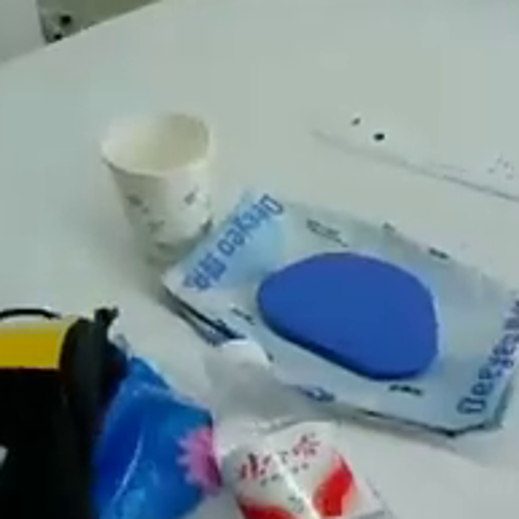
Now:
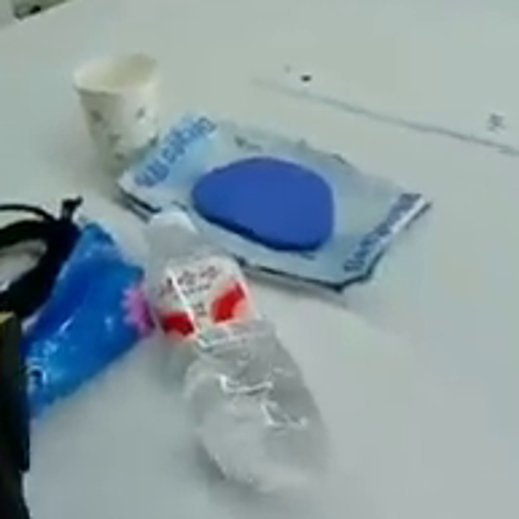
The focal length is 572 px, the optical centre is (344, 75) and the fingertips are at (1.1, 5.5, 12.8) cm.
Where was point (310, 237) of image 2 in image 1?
[411, 363]
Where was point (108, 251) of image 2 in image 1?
[161, 393]
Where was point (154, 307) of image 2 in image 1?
[231, 485]
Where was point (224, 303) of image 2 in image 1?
[329, 491]
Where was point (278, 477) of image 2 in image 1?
out of view
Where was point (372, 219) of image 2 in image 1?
[485, 337]
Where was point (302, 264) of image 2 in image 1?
[407, 402]
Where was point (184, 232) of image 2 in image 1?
[257, 371]
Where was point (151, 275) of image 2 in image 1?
[222, 431]
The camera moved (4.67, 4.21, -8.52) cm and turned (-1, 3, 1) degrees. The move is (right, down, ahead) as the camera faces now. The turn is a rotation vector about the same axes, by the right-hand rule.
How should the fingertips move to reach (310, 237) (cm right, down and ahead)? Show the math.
In image 1: (411, 363)
Lens distortion: too large to triangulate
Estimated depth ≈ 36.5 cm
Right of the camera ≈ -2.2 cm
Down from the camera ≈ 10.7 cm
Offset = (right, down, depth) - fingertips = (-2.2, 10.7, 36.5) - (1.1, 5.5, 12.8) = (-3.3, 5.2, 23.7) cm
Between the fingers? no
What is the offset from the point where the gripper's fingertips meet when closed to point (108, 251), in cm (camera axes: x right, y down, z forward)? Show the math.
In image 1: (161, 393)
Lens distortion: too large to triangulate
Estimated depth ≈ 31.6 cm
Right of the camera ≈ -14.4 cm
Down from the camera ≈ 10.8 cm
Offset = (right, down, depth) - fingertips = (-14.4, 10.8, 31.6) - (1.1, 5.5, 12.8) = (-15.5, 5.3, 18.8) cm
Between the fingers? no
